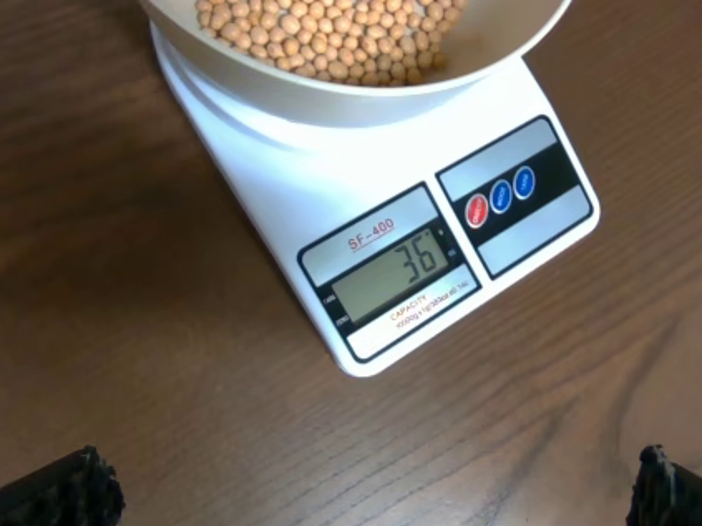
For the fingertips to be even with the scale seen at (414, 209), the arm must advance 16 cm.
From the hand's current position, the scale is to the right.
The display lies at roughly 23 cm from the camera.
